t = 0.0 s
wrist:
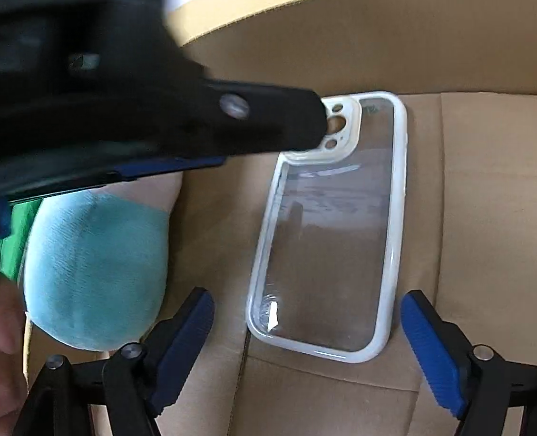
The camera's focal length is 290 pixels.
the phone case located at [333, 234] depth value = 5.9 inches
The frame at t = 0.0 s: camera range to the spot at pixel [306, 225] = 6.3 inches
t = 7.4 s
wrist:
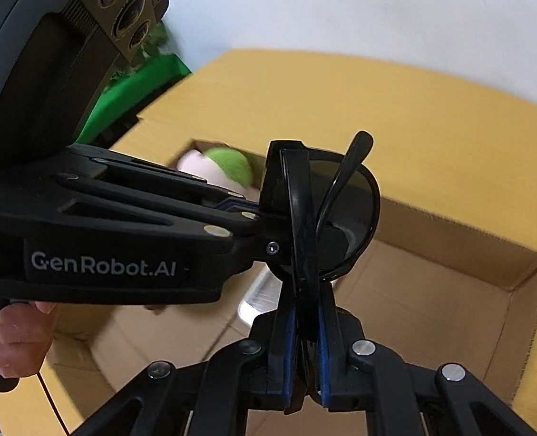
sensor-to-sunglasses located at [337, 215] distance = 4.8 inches
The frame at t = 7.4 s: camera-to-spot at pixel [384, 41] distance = 20.7 inches
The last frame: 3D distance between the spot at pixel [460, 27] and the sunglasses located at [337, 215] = 22.7 inches
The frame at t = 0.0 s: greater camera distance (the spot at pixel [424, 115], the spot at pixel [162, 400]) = the spot at pixel [424, 115]
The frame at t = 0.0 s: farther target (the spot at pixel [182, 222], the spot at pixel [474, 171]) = the spot at pixel [182, 222]
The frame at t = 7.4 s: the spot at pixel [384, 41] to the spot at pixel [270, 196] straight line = 24.0 inches
